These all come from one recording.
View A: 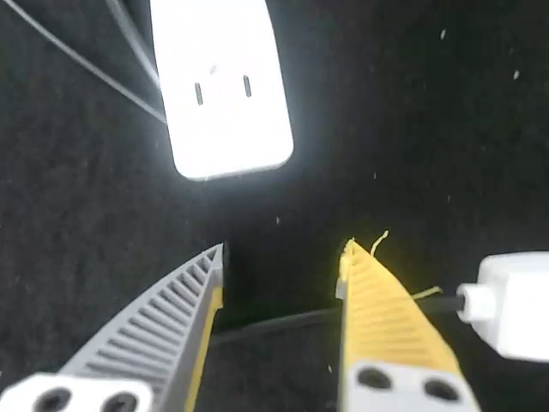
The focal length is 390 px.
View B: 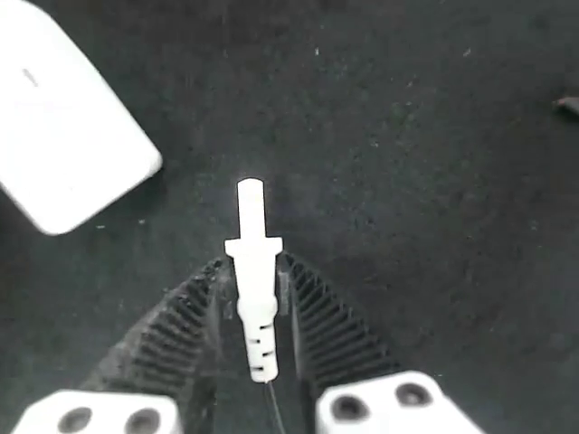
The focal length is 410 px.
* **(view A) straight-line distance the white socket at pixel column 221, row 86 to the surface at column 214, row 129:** 0.011 m
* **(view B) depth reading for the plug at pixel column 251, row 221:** 0.107 m
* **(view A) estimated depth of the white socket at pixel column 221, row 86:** 0.095 m
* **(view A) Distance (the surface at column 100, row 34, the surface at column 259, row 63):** 0.052 m
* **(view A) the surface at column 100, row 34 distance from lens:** 0.114 m
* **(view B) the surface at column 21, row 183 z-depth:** 0.092 m
